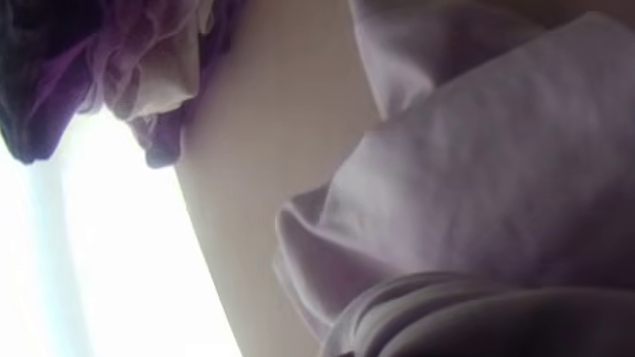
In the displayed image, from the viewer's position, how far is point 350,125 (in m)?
0.255

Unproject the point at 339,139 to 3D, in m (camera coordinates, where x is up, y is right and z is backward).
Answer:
(0.021, 0.012, -0.264)

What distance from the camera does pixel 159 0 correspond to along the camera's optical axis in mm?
318

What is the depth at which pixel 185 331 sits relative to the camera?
0.539m

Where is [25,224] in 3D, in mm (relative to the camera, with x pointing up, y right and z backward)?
(-47, -390, -552)

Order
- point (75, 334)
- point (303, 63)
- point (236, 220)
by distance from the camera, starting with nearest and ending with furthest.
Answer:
1. point (303, 63)
2. point (236, 220)
3. point (75, 334)

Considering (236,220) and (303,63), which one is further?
(236,220)

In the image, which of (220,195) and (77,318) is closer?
(220,195)

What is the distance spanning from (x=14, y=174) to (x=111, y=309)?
25.5 cm

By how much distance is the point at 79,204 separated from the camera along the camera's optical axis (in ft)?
1.972

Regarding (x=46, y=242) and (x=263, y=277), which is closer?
(x=263, y=277)

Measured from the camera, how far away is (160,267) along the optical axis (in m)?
0.584

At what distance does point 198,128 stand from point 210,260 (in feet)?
0.410

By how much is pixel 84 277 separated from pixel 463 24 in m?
0.548

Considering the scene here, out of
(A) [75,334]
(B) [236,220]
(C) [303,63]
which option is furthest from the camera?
(A) [75,334]

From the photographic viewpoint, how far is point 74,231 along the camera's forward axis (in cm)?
57.4

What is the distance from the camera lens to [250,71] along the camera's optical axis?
350 mm

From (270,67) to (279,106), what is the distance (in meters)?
0.031

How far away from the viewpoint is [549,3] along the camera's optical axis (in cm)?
15.4

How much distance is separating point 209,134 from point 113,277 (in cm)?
26.1

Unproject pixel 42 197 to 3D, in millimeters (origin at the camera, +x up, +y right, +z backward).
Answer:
(-15, -382, -586)

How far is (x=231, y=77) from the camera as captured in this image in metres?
0.378
